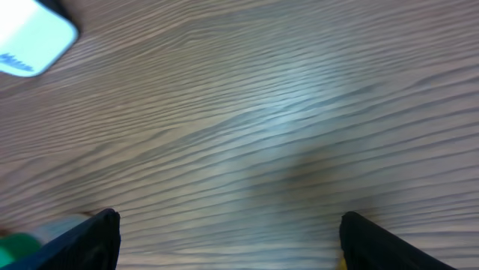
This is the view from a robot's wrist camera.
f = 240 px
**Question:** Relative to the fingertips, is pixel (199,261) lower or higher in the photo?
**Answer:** Lower.

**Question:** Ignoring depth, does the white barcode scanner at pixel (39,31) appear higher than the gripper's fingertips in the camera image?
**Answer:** Yes.

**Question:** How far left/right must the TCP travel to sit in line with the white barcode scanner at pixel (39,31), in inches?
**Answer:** 7.9 in to the left.

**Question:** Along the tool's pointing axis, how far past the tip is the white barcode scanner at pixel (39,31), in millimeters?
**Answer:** Roughly 189 mm.

